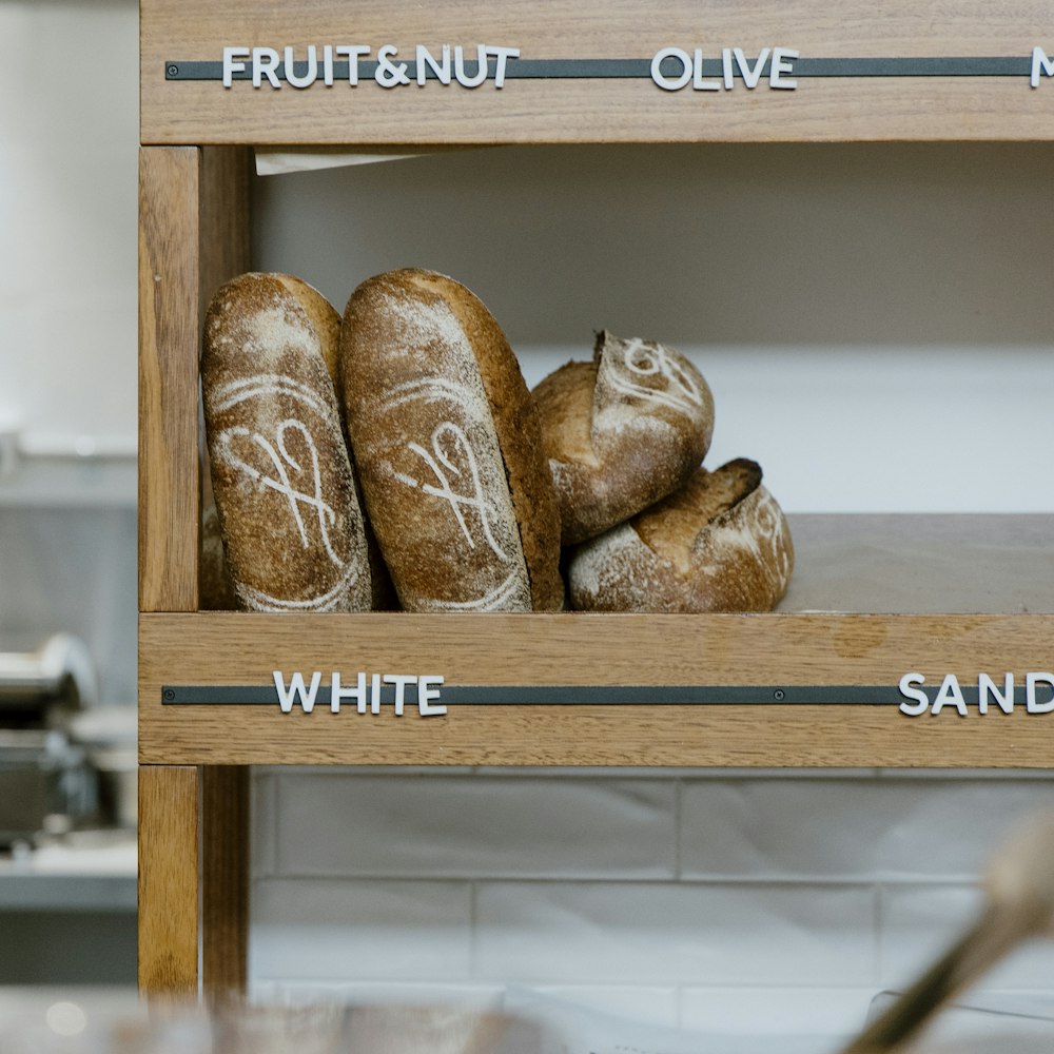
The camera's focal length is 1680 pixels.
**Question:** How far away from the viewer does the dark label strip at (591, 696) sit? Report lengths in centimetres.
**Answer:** 119.0

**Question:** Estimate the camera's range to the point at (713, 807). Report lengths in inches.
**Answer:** 61.3

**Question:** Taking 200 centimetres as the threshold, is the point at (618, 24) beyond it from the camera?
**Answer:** Nope

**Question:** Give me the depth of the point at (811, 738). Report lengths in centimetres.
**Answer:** 119.1

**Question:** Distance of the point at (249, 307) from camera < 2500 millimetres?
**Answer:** Yep

